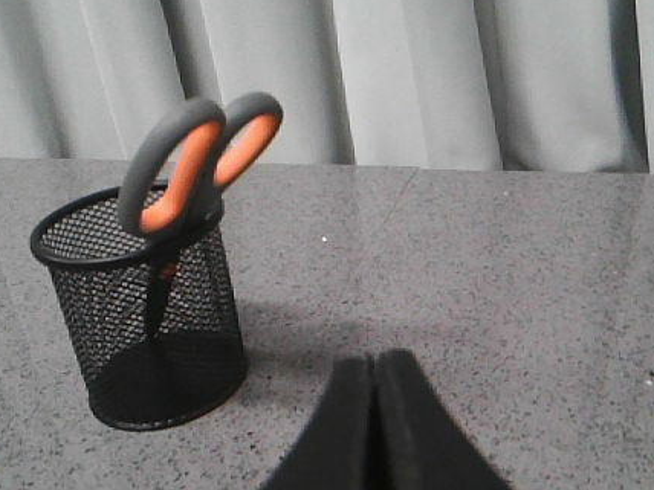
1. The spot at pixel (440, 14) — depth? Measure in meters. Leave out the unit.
0.579
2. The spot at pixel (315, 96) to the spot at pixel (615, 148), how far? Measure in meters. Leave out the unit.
0.263
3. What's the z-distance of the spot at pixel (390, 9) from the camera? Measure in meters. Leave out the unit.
0.590
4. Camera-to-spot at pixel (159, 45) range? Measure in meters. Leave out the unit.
0.686
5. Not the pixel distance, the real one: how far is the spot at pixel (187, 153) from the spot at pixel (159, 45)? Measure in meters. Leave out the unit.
0.421
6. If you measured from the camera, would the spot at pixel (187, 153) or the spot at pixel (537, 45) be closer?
spot at pixel (187, 153)
